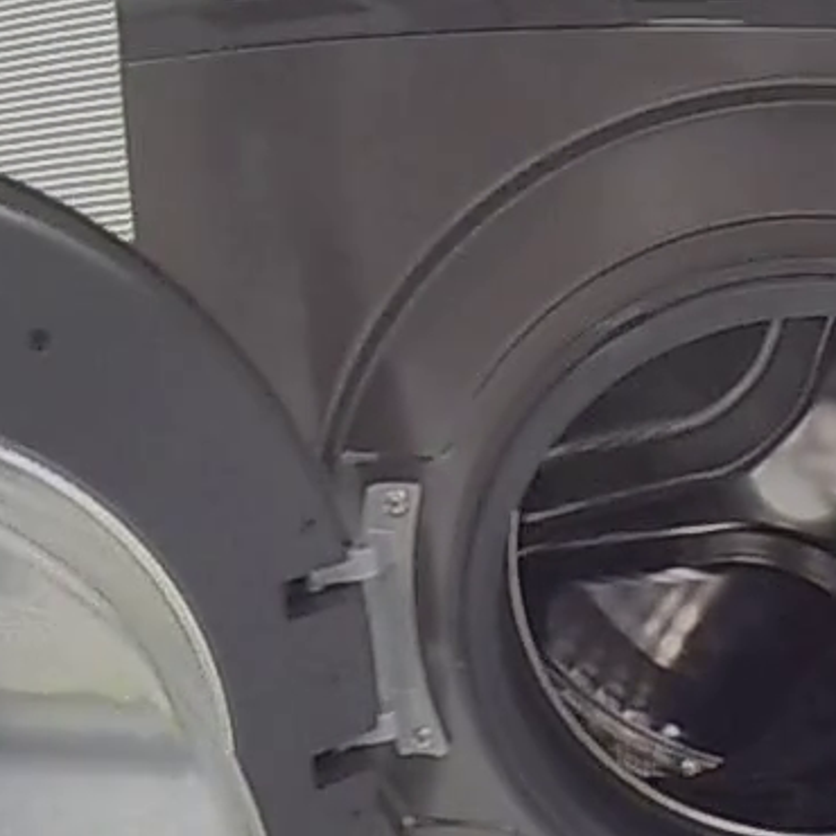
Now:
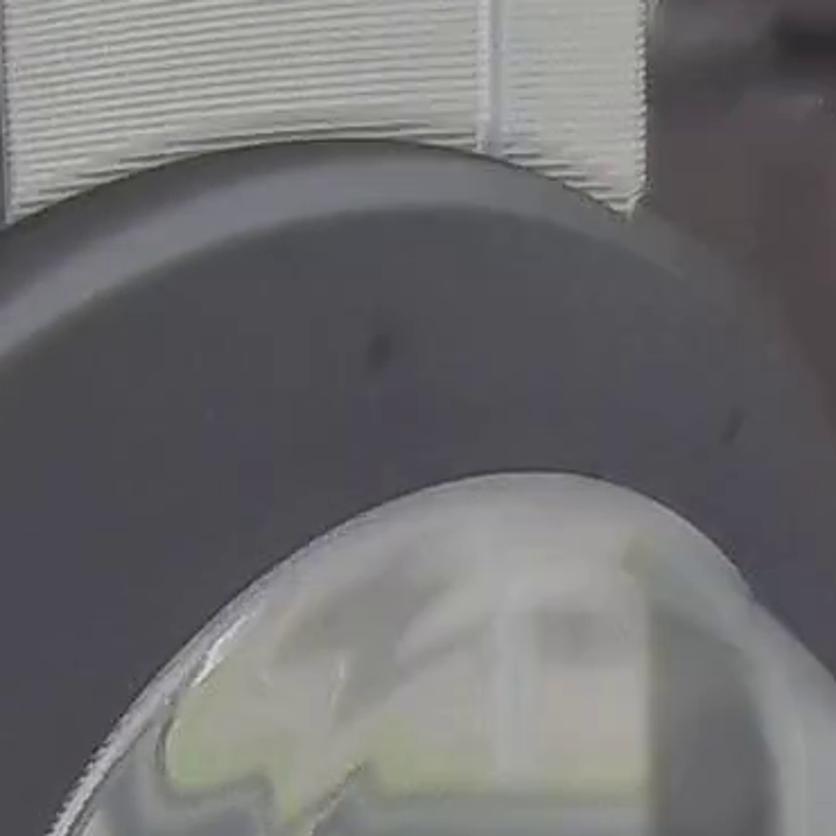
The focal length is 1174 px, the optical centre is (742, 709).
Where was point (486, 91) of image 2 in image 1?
hidden
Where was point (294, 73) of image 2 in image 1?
hidden
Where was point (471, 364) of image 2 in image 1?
out of view
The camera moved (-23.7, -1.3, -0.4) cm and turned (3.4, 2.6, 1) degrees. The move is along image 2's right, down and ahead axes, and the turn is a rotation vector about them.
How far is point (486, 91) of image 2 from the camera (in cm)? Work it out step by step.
In image 1: hidden, so can't triangulate
Estimated depth ≈ 108.0 cm
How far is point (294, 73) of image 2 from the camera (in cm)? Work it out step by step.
In image 1: hidden, so can't triangulate
Estimated depth ≈ 106.2 cm
